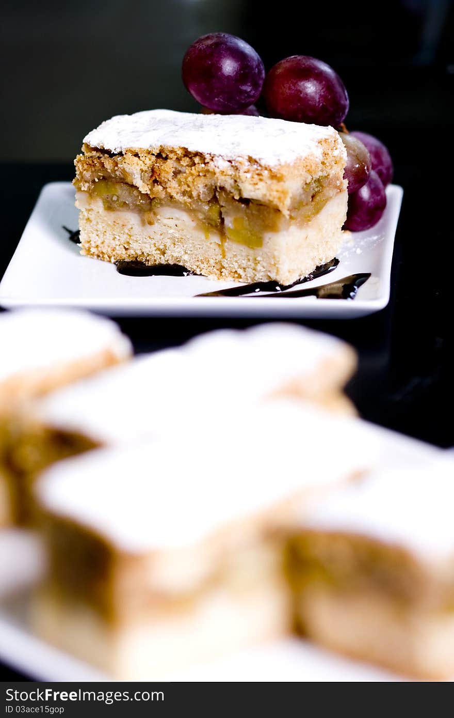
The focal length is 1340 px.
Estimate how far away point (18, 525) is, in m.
0.247
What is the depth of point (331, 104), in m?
0.399
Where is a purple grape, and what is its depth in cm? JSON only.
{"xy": [305, 92], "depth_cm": 39.6}
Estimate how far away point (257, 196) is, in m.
0.368
